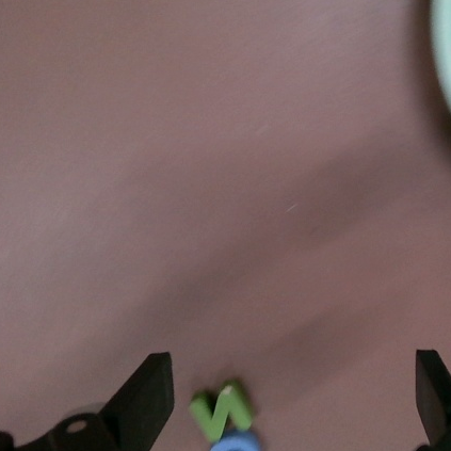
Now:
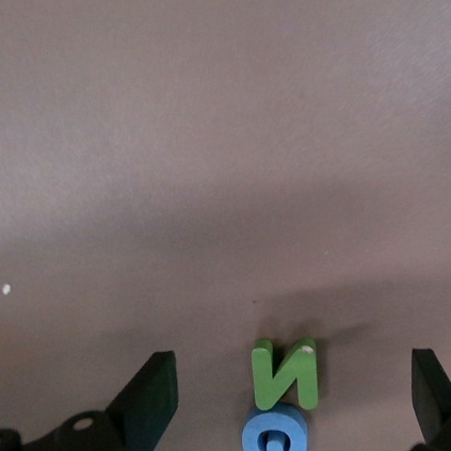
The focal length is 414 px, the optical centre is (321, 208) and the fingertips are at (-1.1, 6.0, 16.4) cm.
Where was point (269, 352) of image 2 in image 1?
[204, 401]
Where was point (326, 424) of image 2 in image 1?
[270, 433]
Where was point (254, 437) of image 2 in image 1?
out of view
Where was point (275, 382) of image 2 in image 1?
[215, 419]
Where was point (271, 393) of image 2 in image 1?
[216, 428]
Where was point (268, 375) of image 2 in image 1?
[208, 417]
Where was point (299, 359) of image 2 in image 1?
[225, 397]
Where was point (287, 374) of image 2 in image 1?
[222, 410]
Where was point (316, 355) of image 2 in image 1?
[237, 389]
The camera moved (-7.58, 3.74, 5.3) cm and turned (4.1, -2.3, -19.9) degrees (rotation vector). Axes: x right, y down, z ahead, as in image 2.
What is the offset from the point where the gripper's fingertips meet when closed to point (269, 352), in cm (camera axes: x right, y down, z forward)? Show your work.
In image 1: (204, 401)
Lens distortion: small
With the camera's turn undone = (204, 401) rotated by (-4.1, 2.3, 19.9) degrees = (153, 384)
Disparity in x = 153 - 269 = -116 px
Pixels from centre = 153 - 321 = -168 px
Depth = (focal length * move right - pixels from centre * move ahead) / disparity = (414 * (-7.58) - (-168) * 5.3) / (-116) = (-3138.12 - (-890.4)) / (-116) = -2247.72 / (-116) = 19.4 cm
Right of the camera = (x - centre x) * depth / focal length = (269 - 321) * 19.4 / 414 = -2.4 cm
Down from the camera = (y - centre y) * depth / focal length = (352 - 208) * 19.4 / 414 = 6.7 cm
From the fingertips = (right, down, depth) - fingertips = (-2.4, 6.7, 19.4) - (-1.1, 6.0, 16.4) = (-1.3, 0.7, 3.0) cm
Between the fingers? no
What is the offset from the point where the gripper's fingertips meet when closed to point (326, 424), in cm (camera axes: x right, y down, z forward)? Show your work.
In image 1: (270, 433)
Lens distortion: small
With the camera's turn undone = (270, 433) rotated by (-4.1, 2.3, 19.9) degrees = (204, 441)
Disparity in x = 204 - 326 = -122 px
Pixels from centre = 204 - 321 = -117 px
Depth = (focal length * move right - pixels from centre * move ahead) / disparity = (414 * (-7.58) - (-117) * 5.3) / (-122) = (-3138.12 - (-620.1)) / (-122) = -2518.02 / (-122) = 20.6 cm
Right of the camera = (x - centre x) * depth / focal length = (326 - 321) * 20.6 / 414 = 0.2 cm
Down from the camera = (y - centre y) * depth / focal length = (424 - 208) * 20.6 / 414 = 10.7 cm
From the fingertips = (right, down, depth) - fingertips = (0.2, 10.7, 20.6) - (-1.1, 6.0, 16.4) = (1.3, 4.7, 4.2) cm
Between the fingers? no
